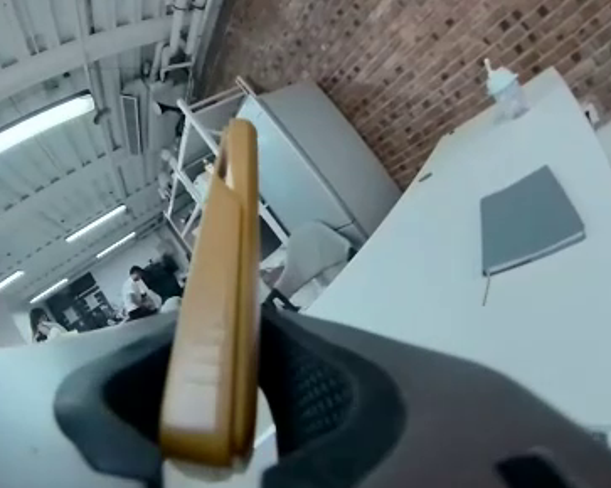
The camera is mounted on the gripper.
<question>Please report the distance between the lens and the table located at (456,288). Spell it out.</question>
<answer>forty-one centimetres</answer>
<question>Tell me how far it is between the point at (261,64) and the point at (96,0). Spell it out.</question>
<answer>one hundred forty-three centimetres</answer>
